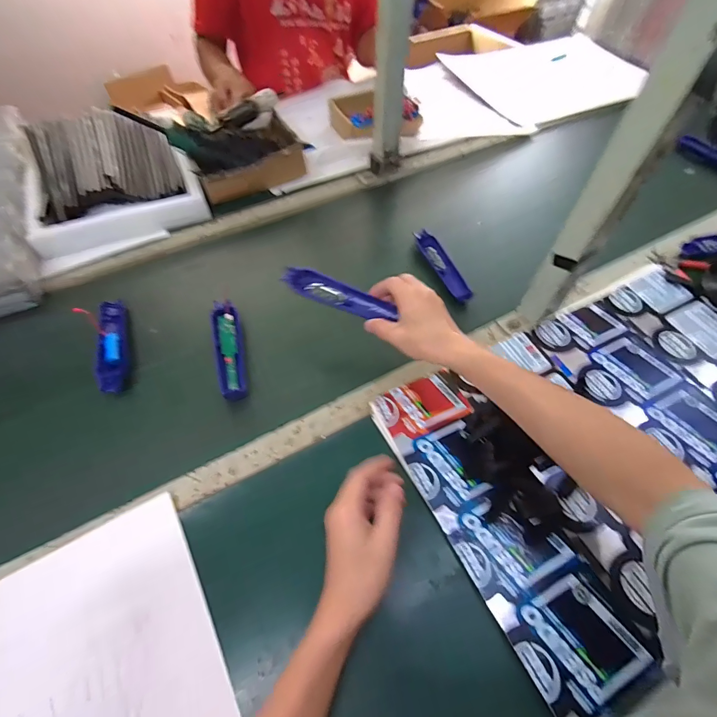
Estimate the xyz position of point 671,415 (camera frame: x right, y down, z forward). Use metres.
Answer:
(0.403, 0.073, 0.490)

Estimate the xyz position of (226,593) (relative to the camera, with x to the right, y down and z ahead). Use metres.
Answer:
(-0.140, 0.249, 0.404)

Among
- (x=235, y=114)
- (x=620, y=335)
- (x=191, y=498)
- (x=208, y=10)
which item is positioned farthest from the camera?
(x=208, y=10)

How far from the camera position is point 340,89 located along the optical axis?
40.86 inches

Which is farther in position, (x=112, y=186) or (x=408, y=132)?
(x=408, y=132)

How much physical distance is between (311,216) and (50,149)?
1.698 ft

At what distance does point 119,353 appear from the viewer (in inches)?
21.35

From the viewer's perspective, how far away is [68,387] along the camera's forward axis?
0.467 m

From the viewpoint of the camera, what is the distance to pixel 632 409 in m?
0.493

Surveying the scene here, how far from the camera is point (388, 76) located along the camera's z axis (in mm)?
652

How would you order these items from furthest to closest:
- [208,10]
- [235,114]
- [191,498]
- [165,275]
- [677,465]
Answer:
[208,10], [235,114], [165,275], [191,498], [677,465]

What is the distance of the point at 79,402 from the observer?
46.6 centimetres

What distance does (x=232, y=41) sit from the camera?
1.016 m

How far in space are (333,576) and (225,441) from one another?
0.362 m

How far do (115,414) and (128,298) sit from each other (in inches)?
7.95

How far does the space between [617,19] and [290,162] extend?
1.186m

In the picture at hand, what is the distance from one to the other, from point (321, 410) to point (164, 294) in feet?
1.109

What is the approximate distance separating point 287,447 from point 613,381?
44.5cm

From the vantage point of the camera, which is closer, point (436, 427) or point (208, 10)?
point (436, 427)

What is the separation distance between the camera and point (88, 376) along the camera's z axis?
500 mm

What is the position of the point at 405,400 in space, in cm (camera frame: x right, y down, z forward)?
(6.1, 5.5, 49.5)

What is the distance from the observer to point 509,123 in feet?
3.075
